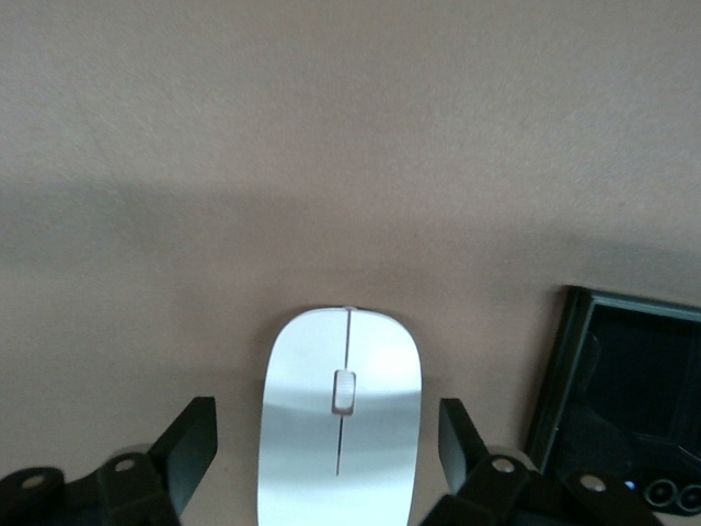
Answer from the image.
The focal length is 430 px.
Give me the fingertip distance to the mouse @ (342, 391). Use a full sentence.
The straight-line distance between the gripper tips and the mouse @ (342, 391) is 26 mm.

